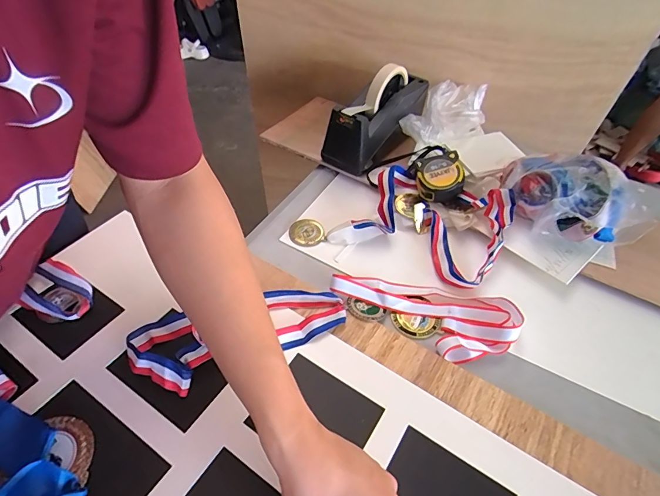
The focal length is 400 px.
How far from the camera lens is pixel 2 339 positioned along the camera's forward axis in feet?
1.402

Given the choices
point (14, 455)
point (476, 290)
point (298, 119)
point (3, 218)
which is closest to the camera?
point (3, 218)

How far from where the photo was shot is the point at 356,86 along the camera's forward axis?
798 mm

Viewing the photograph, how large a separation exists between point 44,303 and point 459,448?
18.12 inches

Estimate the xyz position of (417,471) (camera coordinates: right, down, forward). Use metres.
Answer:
(0.080, 0.204, 0.370)

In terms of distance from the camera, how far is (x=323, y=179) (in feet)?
2.138

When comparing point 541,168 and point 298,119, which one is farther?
point 298,119

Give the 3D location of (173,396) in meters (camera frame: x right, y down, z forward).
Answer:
(-0.152, 0.145, 0.395)

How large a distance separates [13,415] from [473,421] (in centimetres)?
43.4

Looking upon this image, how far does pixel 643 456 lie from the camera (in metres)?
0.401

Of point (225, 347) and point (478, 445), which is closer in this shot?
point (225, 347)

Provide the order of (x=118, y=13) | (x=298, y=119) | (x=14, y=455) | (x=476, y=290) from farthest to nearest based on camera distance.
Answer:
(x=298, y=119)
(x=476, y=290)
(x=14, y=455)
(x=118, y=13)

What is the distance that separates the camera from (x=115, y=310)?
18.26 inches

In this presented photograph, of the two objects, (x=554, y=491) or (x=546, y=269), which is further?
(x=546, y=269)

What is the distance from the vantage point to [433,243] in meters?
0.571

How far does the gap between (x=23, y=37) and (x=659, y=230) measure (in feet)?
2.556

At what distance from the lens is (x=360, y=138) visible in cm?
58.8

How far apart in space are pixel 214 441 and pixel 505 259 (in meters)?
0.418

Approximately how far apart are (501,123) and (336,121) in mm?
430

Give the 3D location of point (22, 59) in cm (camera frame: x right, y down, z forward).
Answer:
(-17.4, -10.6, 22.8)

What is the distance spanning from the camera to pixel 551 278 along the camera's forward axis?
1.732ft

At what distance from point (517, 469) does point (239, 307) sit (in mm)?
295

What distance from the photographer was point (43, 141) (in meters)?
0.269
